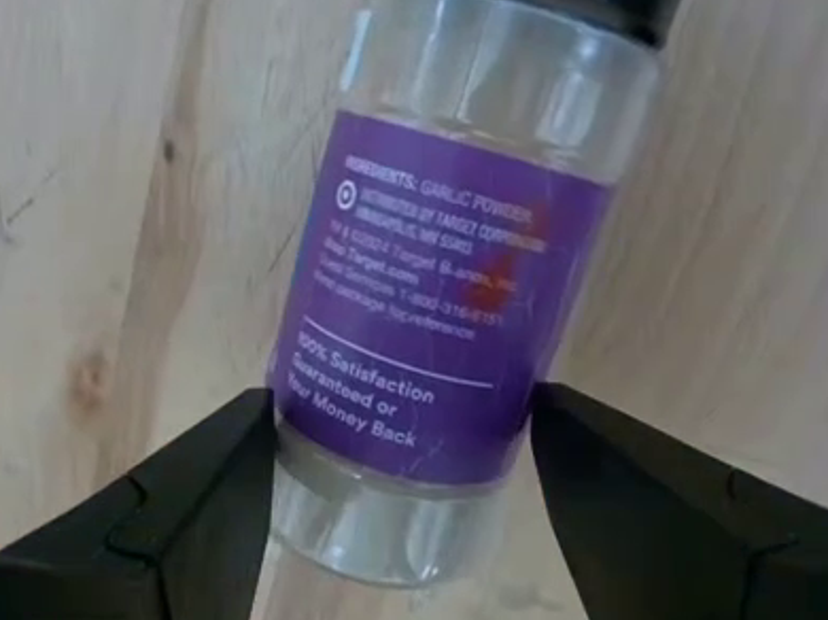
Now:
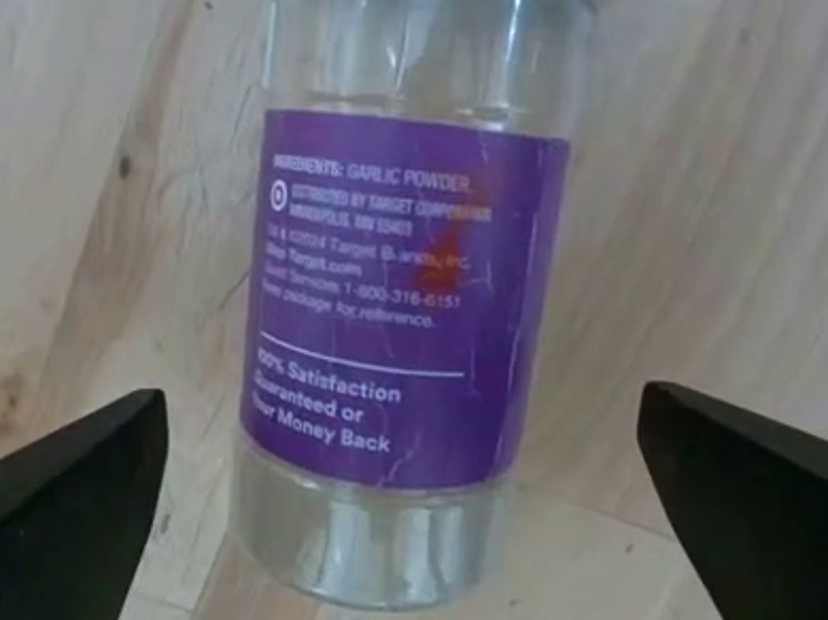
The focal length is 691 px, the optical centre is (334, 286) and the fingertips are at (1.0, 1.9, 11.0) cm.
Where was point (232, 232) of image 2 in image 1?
[272, 199]
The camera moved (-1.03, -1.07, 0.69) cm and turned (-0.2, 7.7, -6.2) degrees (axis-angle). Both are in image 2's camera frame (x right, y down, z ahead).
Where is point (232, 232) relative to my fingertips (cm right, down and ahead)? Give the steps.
Match in image 1: (272, 199)
Lens distortion: small
Corrected for the turn = (272, 199) rotated by (0.2, -7.7, 6.2) degrees = (187, 183)
Parallax in y = 183 - 232 = -49 px
Pixels from centre = 183 - 286 = -103 px
Depth = (focal length * move down - pixels from centre * move ahead) / parallax = (691 * (-1.07) - (-103) * 0.69) / (-49) = (-739.37 - (-71.07)) / (-49) = -668.3 / (-49) = 13.6 cm
Right of the camera = (x - centre x) * depth / focal length = (232 - 334) * 13.6 / 691 = -2.0 cm
Down from the camera = (y - centre y) * depth / focal length = (232 - 286) * 13.6 / 691 = -1.1 cm
From the fingertips = (right, down, depth) - fingertips = (-2.0, -1.1, 13.6) - (1.0, 1.9, 11.0) = (-3.0, -3.0, 2.6) cm
Would the fingertips close on that exact spot? no
